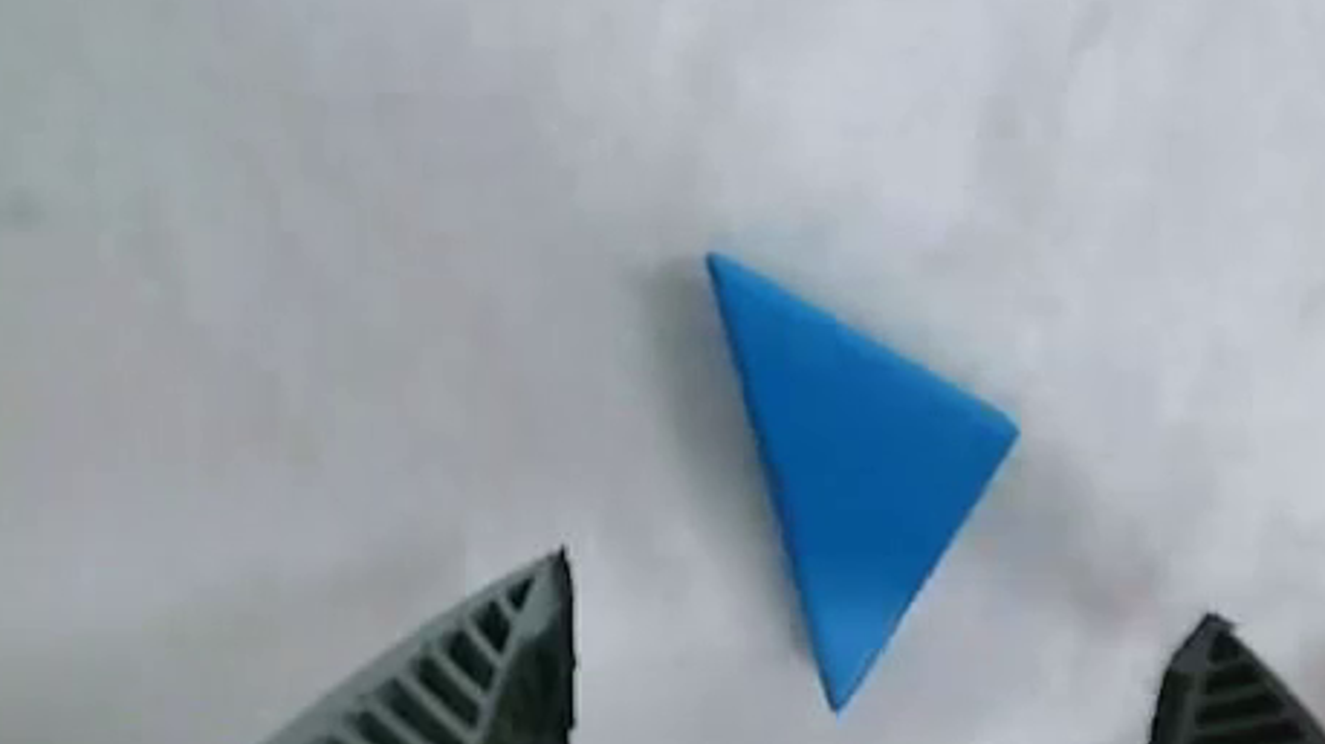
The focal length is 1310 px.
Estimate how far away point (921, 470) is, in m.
0.120
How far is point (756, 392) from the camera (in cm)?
11.9
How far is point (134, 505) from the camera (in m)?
0.130
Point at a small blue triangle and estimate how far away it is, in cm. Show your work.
Location: (878, 455)
Endpoints: (770, 483), (1007, 417)
Apparent size = sqrt((1007 - 770)^2 + (483 - 417)^2) = 246 px
Real size ≈ 2.2 cm
Depth = focal length * real size / apparent size = 1310 * 2.2 / 246 = 11.7 cm
